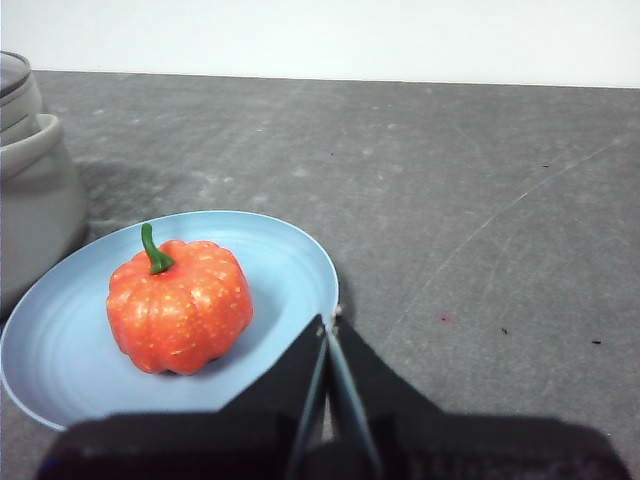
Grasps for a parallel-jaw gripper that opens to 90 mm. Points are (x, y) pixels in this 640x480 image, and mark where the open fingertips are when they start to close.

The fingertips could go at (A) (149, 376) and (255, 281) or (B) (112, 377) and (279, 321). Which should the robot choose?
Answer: A

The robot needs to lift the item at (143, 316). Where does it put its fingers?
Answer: [[93, 318], [254, 267]]

